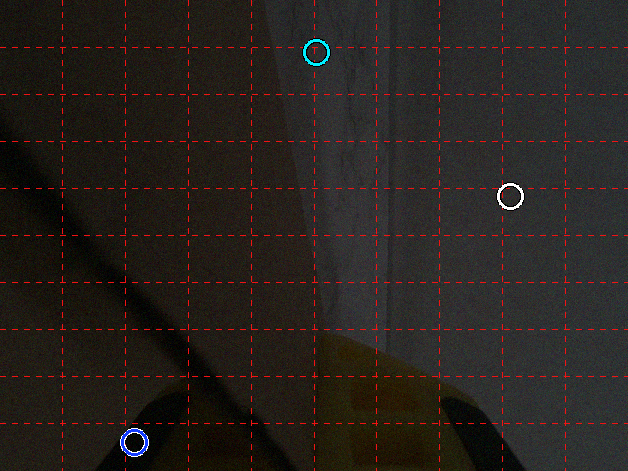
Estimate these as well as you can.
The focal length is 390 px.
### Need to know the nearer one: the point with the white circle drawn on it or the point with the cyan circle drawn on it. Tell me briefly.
The point with the cyan circle drawn on it is closer to the camera.

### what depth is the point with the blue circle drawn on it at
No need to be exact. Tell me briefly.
0.05 m from the camera.

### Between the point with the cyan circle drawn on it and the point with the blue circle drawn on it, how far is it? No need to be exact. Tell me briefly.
The distance is about 0.20 m.

